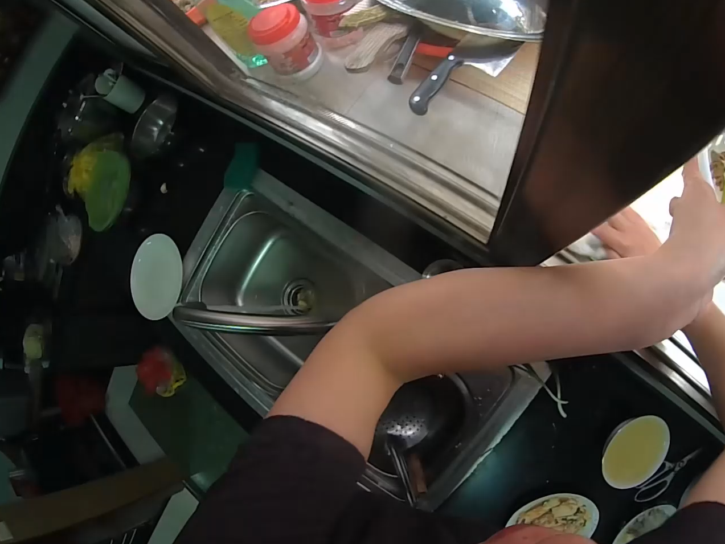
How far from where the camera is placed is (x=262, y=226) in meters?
0.884

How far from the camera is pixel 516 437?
1.817 ft

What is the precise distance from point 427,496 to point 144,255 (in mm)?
899

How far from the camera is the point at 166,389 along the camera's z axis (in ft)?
4.677

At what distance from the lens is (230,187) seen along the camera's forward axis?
79.5 centimetres

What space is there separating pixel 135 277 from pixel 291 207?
523 millimetres

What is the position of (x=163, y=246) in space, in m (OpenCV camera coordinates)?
(-0.518, -0.060, 0.806)

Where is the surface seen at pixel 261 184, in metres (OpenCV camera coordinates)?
(-0.238, -0.203, 0.778)

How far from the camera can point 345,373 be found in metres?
0.228

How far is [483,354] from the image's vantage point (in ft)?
0.651

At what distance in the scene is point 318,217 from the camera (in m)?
0.724

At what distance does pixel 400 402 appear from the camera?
687 millimetres

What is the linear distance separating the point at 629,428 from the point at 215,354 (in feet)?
2.920

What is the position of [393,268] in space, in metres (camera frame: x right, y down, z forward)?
(0.060, -0.006, 0.669)

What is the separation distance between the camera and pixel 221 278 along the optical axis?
860mm
